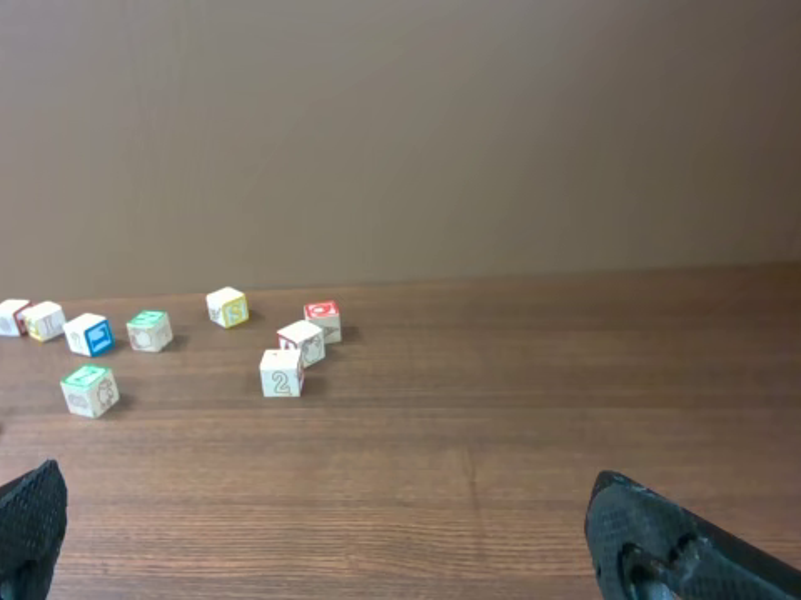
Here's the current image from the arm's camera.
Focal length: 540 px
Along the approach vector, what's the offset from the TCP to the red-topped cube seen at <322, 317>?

37.4 cm

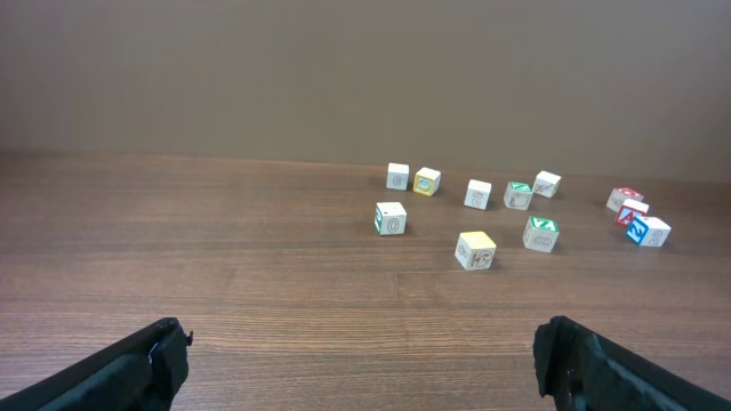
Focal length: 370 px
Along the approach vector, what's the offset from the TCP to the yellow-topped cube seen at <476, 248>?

26.2 cm

